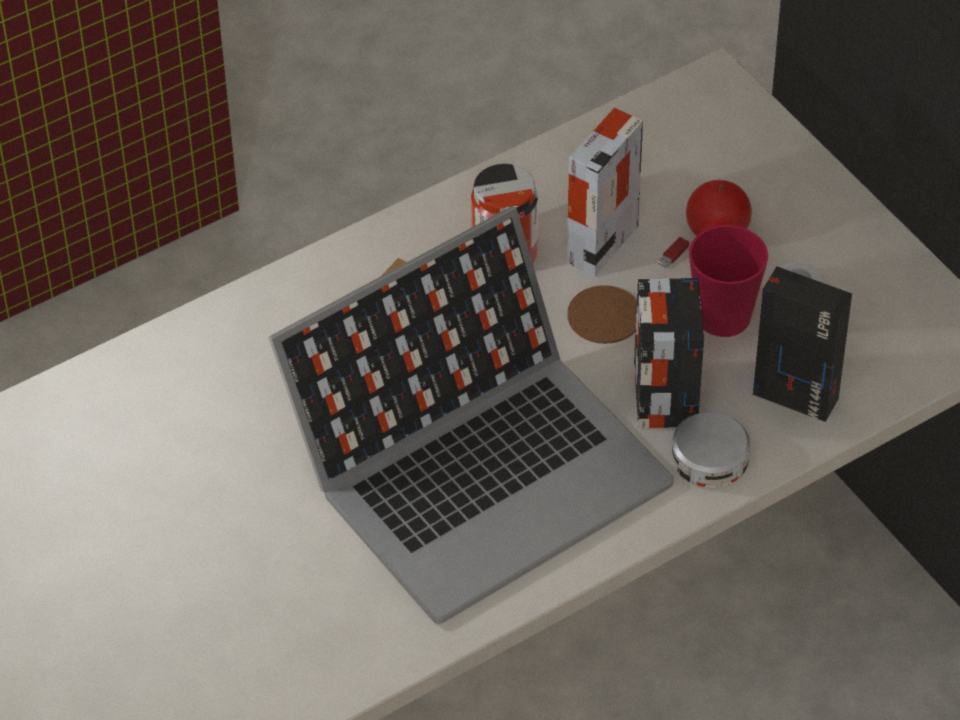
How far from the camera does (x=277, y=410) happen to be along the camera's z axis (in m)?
3.352

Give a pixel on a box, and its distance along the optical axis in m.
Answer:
[604, 191], 3.384 m

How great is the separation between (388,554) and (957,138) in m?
0.868

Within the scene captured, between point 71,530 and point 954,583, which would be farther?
point 954,583

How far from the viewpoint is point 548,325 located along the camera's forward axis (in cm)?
336.0

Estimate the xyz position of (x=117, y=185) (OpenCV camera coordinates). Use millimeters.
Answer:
(-522, -252, 4326)

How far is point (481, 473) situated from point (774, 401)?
344mm

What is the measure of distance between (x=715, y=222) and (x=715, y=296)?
0.137m

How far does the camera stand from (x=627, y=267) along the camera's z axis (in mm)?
3485

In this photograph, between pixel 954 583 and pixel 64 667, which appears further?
pixel 954 583

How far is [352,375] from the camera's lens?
323.8 centimetres

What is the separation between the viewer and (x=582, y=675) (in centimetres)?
397.5

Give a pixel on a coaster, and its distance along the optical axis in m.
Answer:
(603, 314), 3.434 m

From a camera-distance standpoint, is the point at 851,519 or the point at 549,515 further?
the point at 851,519

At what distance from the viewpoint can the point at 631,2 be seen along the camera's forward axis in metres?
4.809

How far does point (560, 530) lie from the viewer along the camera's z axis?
10.583 ft

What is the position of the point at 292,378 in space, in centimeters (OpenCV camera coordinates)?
(-20.0, 2.0, 319.9)

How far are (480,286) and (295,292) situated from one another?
27.3cm

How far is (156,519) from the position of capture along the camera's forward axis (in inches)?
128.15
